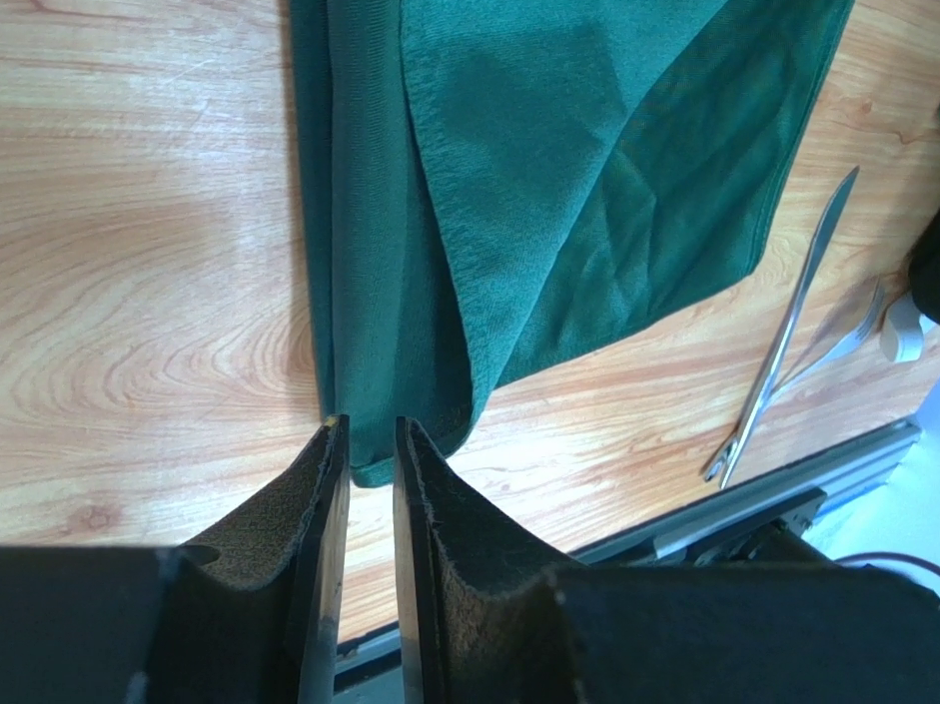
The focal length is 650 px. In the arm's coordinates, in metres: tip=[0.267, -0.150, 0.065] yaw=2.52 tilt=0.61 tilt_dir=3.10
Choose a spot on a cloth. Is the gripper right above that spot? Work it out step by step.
Cloth: at (549, 126)
Where the gripper would land: (272, 322)
Error right in the image ≈ 0.094 m
Error up in the image ≈ 0.049 m
Image right, in the arm's axes = (cos(yaw), sin(yaw)) = (cos(2.52), sin(2.52)) = (-0.813, 0.582)
Image up, in the arm's axes = (-sin(yaw), cos(yaw)) = (-0.582, -0.813)
Move = error right · image right + error up · image up = 0.094 · (-0.813, 0.582) + 0.049 · (-0.582, -0.813) = (-0.105, 0.015) m
New position = tip + move = (0.267, -0.150) + (-0.105, 0.015) = (0.162, -0.135) m
Distance to move = √((-0.105)² + 0.015²) = 0.106 m
Lined up (within 0.02 m)? 0.106 ≥ 0.02, so no
